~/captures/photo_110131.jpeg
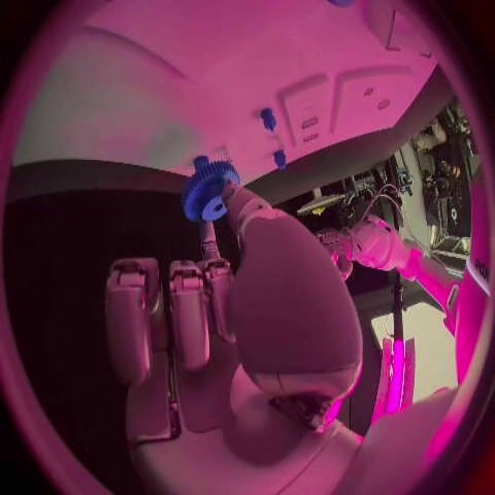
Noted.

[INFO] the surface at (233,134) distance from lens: 5.9 in
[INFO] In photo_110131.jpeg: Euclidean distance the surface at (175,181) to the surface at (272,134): 6.7 in
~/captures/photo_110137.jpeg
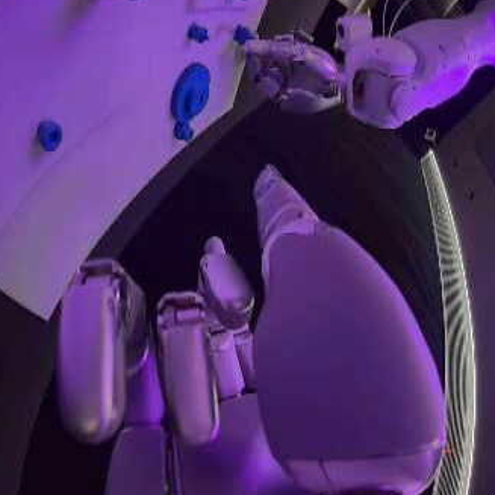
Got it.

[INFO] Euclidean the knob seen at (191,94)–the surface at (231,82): 5.0 in
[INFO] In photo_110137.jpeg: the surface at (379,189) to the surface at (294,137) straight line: 24.9 in
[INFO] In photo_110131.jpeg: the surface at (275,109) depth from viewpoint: 4.9 in
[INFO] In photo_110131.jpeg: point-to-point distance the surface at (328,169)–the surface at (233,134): 13.9 in
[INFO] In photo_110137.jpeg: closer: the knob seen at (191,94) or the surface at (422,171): The knob seen at (191,94)
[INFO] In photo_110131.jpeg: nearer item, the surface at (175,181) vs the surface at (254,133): The surface at (254,133)
